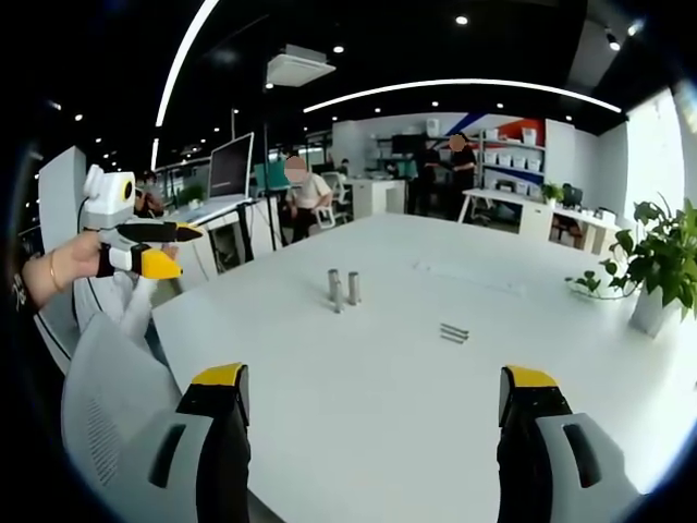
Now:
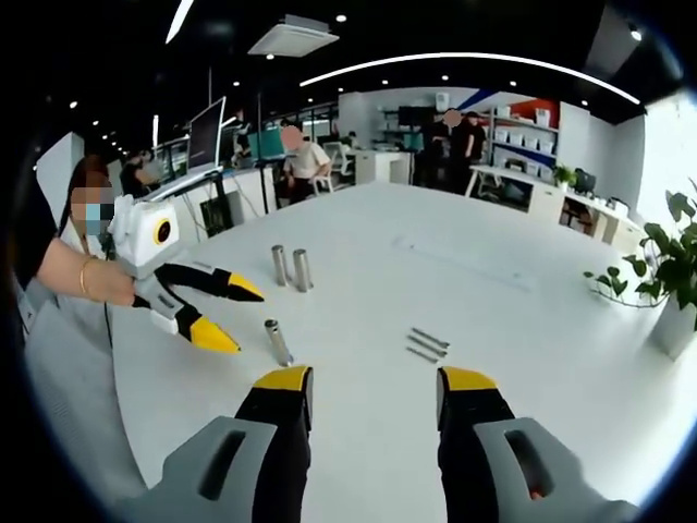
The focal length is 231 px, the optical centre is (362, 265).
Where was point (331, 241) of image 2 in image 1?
[363, 266]
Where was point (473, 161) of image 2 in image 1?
[465, 186]
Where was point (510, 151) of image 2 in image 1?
[499, 173]
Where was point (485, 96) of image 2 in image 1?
[473, 120]
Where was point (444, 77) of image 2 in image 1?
[434, 104]
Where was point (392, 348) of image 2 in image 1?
[432, 338]
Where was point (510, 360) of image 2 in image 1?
[513, 341]
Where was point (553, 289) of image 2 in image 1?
[542, 293]
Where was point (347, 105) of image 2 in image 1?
[341, 133]
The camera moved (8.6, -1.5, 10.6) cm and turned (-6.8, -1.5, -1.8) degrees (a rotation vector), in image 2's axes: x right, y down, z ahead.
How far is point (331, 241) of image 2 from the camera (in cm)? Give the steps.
Same point in image 1: (363, 266)
Lens distortion: small
With the camera's turn undone = (363, 266) rotated by (6.8, 1.5, 1.8) degrees = (369, 239)
Disparity in x = 369 - 331 = 38 px
Pixels from centre = 369 - 362 = 7 px
Depth = (focal length * move right - pixels from centre * move ahead) / disparity = (231 * 8.6 - 7 * 10.6) / 38 = (1986.6 - 74.2) / 38 = 1912.4 / 38 = 50.3 cm
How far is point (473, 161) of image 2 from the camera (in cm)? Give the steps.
Same point in image 1: (465, 186)
Lens distortion: too large to triangulate
Depth by eye: about 338.6 cm
